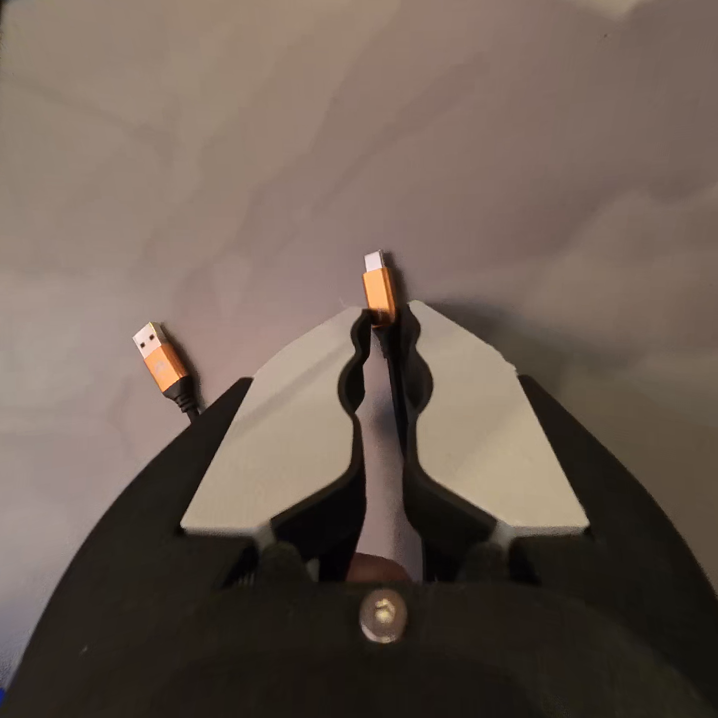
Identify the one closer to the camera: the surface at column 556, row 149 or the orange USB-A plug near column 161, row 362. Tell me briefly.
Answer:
Pretty sure it's the surface at column 556, row 149.
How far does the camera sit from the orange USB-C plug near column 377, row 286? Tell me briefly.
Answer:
The depth is 13.9 cm.
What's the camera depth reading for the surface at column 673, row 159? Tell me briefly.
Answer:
It's 11.1 cm away.
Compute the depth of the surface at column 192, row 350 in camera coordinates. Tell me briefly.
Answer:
It's about 17.9 cm away.
